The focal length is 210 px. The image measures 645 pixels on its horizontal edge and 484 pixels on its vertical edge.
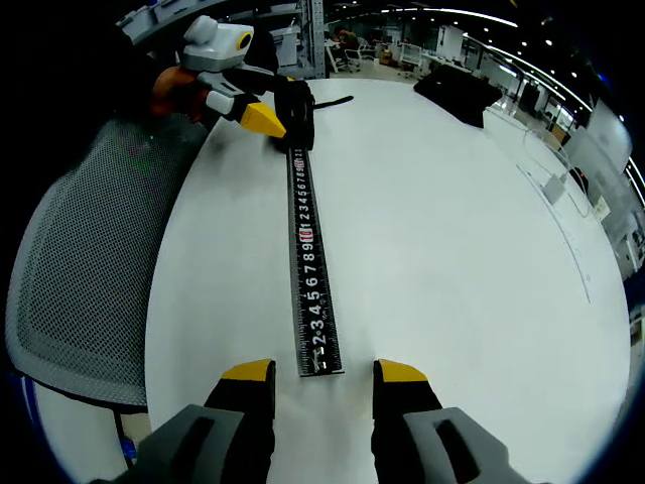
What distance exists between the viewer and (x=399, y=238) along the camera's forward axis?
0.559ft

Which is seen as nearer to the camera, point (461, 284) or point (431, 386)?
point (431, 386)

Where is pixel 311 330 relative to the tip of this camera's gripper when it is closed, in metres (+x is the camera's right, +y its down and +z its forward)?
(-0.011, -0.020, -0.013)

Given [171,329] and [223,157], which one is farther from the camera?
[223,157]

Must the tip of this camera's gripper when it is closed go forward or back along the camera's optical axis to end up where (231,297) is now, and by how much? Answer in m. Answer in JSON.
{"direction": "forward", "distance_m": 0.025}

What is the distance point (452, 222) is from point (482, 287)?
0.069 meters

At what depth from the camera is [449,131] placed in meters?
0.264

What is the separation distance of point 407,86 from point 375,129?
1.067 feet

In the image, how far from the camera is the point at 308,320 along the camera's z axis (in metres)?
0.115

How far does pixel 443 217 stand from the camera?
0.181 m

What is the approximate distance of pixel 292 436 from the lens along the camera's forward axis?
102 mm

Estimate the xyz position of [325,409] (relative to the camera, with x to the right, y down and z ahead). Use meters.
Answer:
(0.000, 0.100, 0.112)

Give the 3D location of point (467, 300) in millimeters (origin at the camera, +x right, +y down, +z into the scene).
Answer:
(115, 37, 142)

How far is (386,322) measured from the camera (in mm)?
139

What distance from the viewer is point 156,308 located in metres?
0.145

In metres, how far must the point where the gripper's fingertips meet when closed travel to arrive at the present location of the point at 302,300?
0.039

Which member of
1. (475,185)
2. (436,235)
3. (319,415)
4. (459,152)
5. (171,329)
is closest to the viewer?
(319,415)

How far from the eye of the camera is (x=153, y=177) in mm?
200

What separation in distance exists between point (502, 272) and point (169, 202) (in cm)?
38.7

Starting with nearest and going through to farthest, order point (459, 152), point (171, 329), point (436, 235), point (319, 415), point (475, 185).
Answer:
1. point (319, 415)
2. point (171, 329)
3. point (436, 235)
4. point (475, 185)
5. point (459, 152)

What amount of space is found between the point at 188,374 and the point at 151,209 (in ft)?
0.631

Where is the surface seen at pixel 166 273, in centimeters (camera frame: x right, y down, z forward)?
(-14.8, 1.8, 16.1)

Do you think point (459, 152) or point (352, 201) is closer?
point (352, 201)

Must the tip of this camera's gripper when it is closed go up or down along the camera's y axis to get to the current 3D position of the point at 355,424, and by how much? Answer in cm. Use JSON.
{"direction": "down", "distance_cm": 4.8}

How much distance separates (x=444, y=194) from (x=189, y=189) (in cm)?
29.3

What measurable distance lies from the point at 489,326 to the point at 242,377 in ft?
0.589

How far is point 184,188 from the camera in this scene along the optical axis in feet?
0.712
